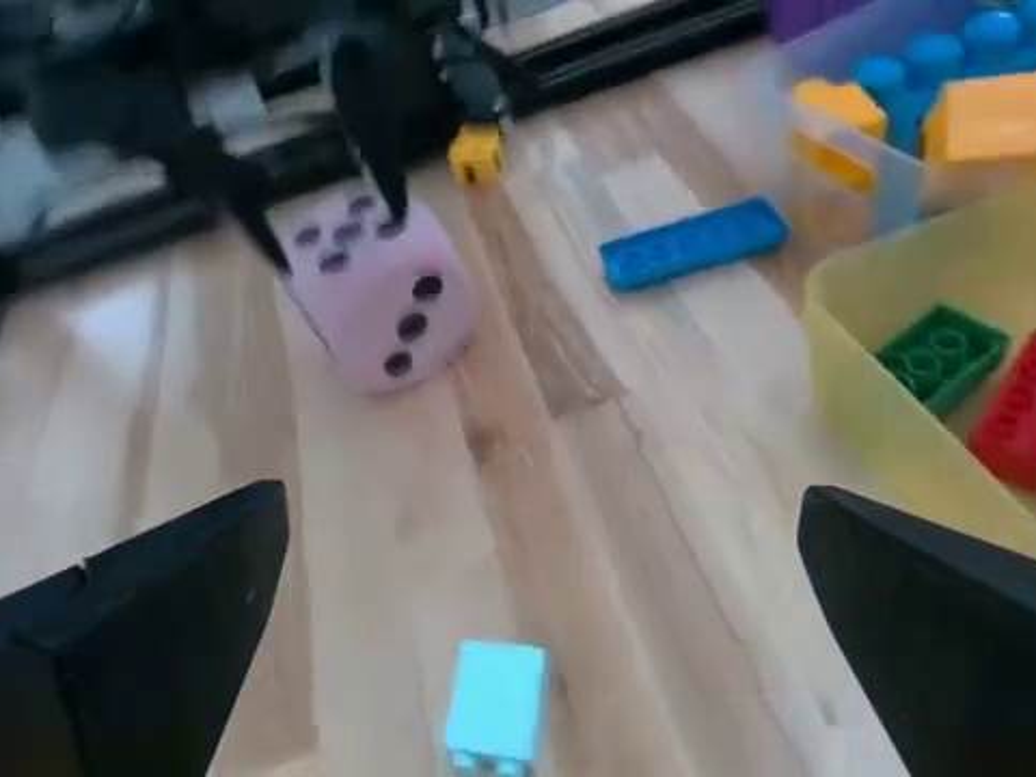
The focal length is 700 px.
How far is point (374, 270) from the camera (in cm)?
33.2
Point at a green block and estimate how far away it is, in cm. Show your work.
Position in the image: (944, 352)
Edges: (917, 322), (978, 383)
Apparent size = sqrt((978 - 917)**2 + (383 - 322)**2) = 86 px
Real size ~ 3.4 cm
Distance = focal length * real size / apparent size = 700 * 3.4 / 86 = 27.7 cm
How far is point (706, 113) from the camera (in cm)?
48.3
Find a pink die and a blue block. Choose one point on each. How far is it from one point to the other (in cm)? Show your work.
Pink die: at (383, 290), depth ~ 33.7 cm
Blue block: at (732, 234), depth ~ 38.2 cm
Difference across the image ~ 18.8 cm
Depth difference = 38.2 - 33.7 = 4.5 cm
Total distance = sqrt(difference across the image**2 + depth difference**2) = sqrt(18.8**2 + 4.5**2) = 19.3 cm
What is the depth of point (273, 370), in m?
0.419
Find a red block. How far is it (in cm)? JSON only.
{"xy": [1026, 443], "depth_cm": 25.8}
